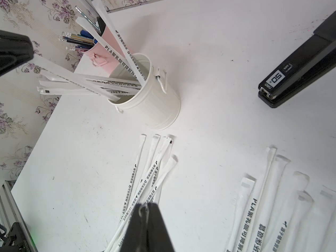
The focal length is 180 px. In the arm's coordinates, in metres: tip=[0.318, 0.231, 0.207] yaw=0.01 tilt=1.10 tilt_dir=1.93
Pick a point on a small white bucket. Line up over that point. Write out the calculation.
Small white bucket: at (155, 106)
Going straight down, the gripper lands at: (227, 219)
Gap right in the picture ≈ -0.064 m
Gap up in the picture ≈ 0.153 m
Picture right, in the arm's axes = (cos(yaw), sin(yaw)) = (cos(0.01), sin(0.01)) = (1.000, 0.010)
Picture up, in the arm's axes = (-sin(yaw), cos(yaw)) = (-0.010, 1.000)
Move = gap right * picture right + gap up * picture up = -0.064 * (1.000, 0.010) + 0.153 * (-0.010, 1.000) = (-0.066, 0.152) m
Target = tip + move = (0.318, 0.231) + (-0.066, 0.152) = (0.252, 0.383) m
Length of the move = sqrt((-0.066)^2 + 0.152^2) = 0.166 m
Lined up already (within 0.02 m)? 0.166 >= 0.02, so no
